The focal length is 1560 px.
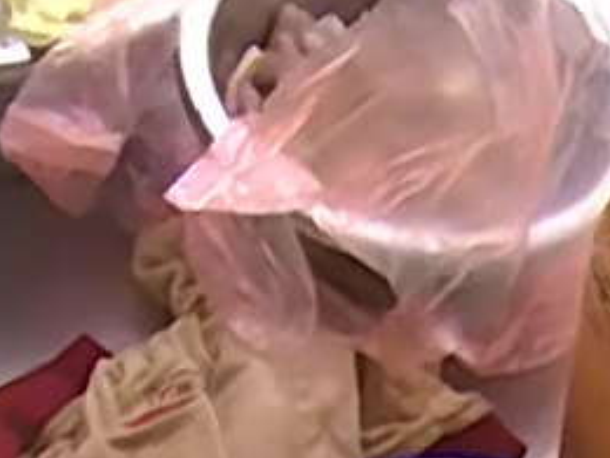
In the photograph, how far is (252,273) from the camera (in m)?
0.55

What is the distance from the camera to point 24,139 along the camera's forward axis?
58.4cm

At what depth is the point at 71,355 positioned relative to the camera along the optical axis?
0.62 meters

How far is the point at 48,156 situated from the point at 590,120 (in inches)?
8.08

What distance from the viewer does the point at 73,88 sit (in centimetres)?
60.6

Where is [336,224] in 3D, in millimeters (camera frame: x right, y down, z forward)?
(11, -2, 539)

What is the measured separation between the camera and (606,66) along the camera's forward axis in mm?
542

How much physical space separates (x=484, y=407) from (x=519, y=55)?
0.15m

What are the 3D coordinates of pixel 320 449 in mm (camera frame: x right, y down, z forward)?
(6, 80, 567)

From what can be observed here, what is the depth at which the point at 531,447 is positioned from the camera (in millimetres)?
608

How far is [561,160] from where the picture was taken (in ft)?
1.76

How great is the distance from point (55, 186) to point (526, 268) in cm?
19.1

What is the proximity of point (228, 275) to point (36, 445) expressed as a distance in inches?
4.42

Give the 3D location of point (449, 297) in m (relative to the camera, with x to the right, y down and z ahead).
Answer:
(0.050, 0.023, 0.536)

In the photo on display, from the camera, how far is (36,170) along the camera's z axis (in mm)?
599

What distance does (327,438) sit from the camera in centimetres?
56.9

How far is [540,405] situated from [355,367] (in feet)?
0.26

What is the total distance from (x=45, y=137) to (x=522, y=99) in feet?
0.62
